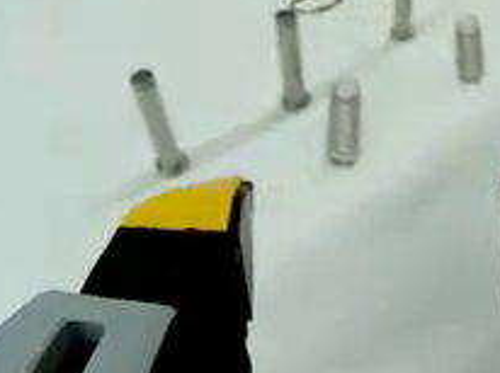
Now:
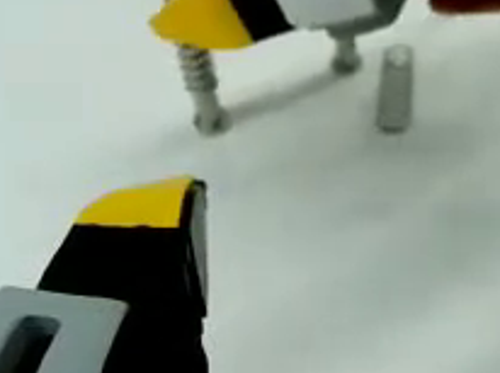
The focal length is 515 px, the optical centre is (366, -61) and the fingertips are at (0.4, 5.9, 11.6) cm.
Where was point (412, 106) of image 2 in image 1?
[362, 139]
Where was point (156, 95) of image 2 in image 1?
[120, 141]
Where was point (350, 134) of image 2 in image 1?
[305, 169]
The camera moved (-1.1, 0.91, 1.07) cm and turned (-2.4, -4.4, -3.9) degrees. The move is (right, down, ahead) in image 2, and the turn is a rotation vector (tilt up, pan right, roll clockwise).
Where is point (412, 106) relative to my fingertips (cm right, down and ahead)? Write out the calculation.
Same point in image 1: (362, 139)
Lens distortion: too large to triangulate
Estimated depth ≈ 24.5 cm
Right of the camera ≈ 2.3 cm
Down from the camera ≈ 8.3 cm
From the fingertips = (right, down, depth) - fingertips = (2.3, 8.3, 24.5) - (0.4, 5.9, 11.6) = (1.9, 2.4, 12.9) cm
Between the fingers? no
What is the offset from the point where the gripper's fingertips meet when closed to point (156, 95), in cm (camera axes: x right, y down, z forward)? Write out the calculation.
Same point in image 1: (120, 141)
Lens distortion: too large to triangulate
Estimated depth ≈ 24.2 cm
Right of the camera ≈ -10.9 cm
Down from the camera ≈ 8.1 cm
From the fingertips = (right, down, depth) - fingertips = (-10.9, 8.1, 24.2) - (0.4, 5.9, 11.6) = (-11.3, 2.2, 12.6) cm
Between the fingers? no
